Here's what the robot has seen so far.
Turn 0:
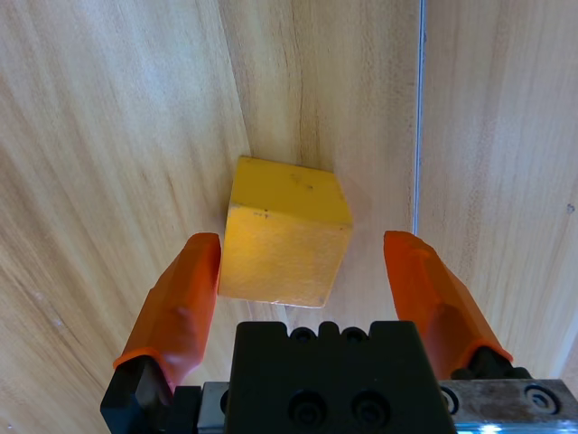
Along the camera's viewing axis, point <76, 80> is 121 millimetres out.
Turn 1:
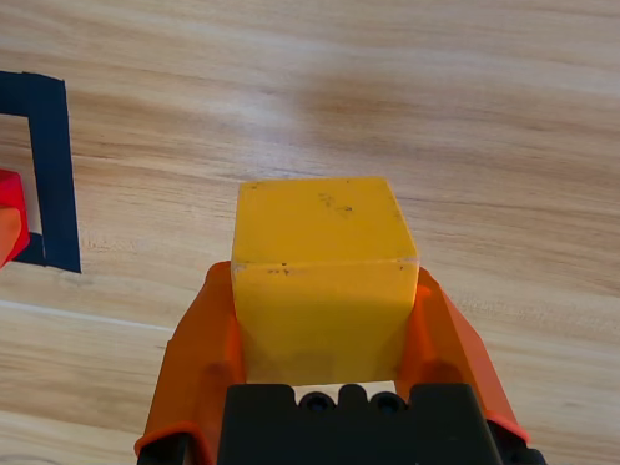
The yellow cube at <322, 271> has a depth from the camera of 111 millimetres.
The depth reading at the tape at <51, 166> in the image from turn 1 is 238 millimetres.
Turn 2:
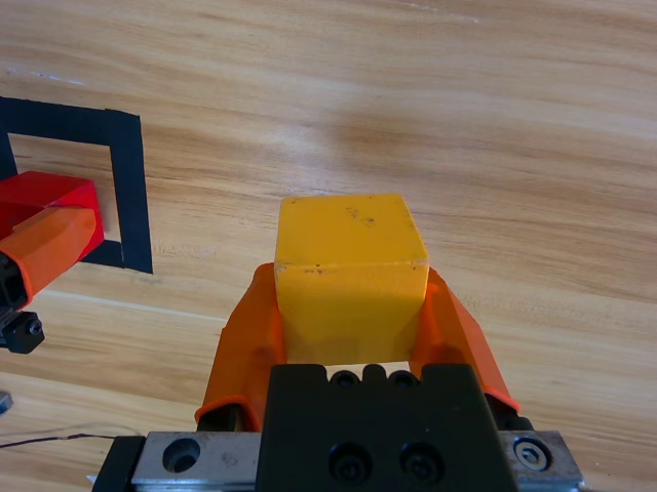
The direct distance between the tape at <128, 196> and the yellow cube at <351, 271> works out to 188 millimetres.
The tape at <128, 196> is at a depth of 243 millimetres.
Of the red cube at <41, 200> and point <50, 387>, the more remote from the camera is point <50, 387>.
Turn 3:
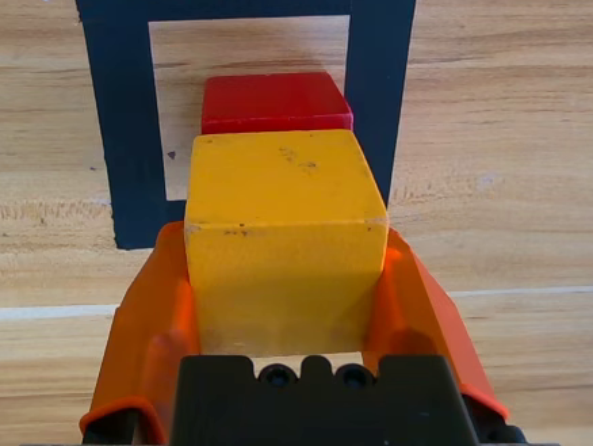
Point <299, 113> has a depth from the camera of 141 millimetres.
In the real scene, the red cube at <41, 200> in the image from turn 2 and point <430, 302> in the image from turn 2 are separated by 200 millimetres, point to point.
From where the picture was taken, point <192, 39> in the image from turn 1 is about 209 millimetres away.
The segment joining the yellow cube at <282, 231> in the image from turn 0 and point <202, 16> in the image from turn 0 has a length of 74 millimetres.
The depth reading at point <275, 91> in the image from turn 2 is 207 millimetres.
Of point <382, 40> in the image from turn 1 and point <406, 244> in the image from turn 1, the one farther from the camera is point <382, 40> in the image from turn 1.
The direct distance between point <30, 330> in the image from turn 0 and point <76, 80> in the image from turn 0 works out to 136 millimetres.
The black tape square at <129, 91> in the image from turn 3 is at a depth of 168 millimetres.
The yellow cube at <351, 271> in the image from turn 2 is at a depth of 111 millimetres.
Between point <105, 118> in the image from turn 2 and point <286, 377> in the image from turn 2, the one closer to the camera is point <286, 377> in the image from turn 2.
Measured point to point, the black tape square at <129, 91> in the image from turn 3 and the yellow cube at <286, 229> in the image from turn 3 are 89 millimetres apart.
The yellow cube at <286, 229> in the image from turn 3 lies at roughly 110 millimetres from the camera.
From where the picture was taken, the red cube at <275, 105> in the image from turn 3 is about 147 millimetres away.
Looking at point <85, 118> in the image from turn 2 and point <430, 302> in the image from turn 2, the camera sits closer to point <430, 302> in the image from turn 2.
